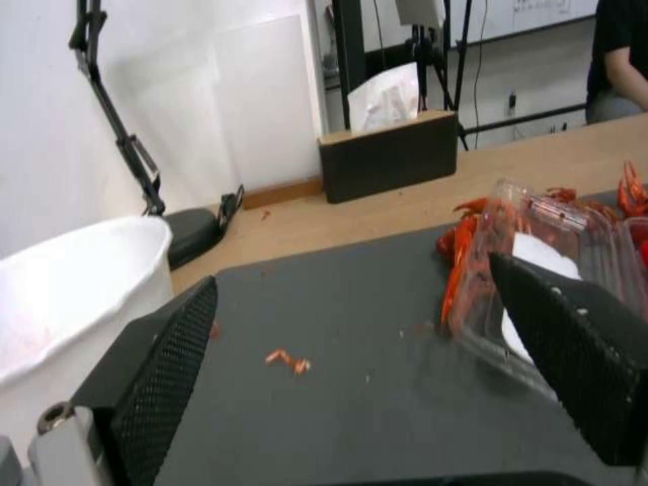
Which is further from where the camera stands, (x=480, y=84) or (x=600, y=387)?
(x=480, y=84)

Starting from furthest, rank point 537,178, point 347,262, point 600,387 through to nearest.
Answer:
point 537,178
point 347,262
point 600,387

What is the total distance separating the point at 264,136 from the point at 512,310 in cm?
54.4

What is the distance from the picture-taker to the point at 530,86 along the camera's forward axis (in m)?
2.503

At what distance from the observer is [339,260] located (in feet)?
1.336

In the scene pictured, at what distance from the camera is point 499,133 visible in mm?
2600

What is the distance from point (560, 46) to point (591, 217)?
9.116 ft

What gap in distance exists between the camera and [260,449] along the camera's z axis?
0.761 feet

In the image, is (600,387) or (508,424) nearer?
(600,387)

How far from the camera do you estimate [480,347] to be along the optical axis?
0.209 meters

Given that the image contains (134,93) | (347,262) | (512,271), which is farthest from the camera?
(134,93)

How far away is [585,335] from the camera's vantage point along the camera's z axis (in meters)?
0.075

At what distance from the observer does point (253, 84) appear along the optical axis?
564mm

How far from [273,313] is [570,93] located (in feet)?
10.030

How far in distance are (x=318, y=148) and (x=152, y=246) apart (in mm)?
284

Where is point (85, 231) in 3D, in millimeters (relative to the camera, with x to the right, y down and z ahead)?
(-266, -12, 363)

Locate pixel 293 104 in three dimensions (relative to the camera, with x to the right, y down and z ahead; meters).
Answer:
(-0.052, -0.187, 0.577)

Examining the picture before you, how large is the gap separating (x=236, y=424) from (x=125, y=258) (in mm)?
207

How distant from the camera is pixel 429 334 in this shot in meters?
0.284

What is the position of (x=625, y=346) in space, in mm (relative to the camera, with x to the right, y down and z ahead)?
(64, 16, 69)

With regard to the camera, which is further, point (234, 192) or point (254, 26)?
point (234, 192)

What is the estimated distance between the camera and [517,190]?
331 millimetres

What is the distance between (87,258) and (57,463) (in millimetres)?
371
